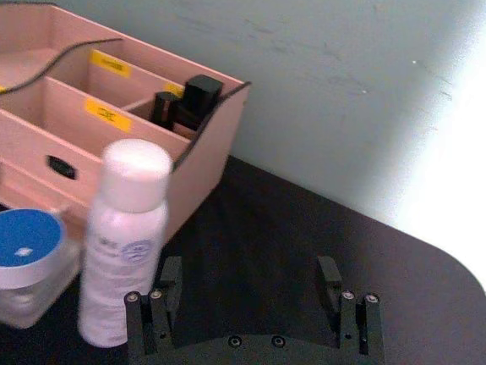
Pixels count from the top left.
is the facial cleanser over 1.8 cm wide
(a) Yes (b) No
a

When you look at this picture and think about how far things are from the camera, which would you say is nearer, the watermelon frost or the facial cleanser?
(a) the watermelon frost (b) the facial cleanser
b

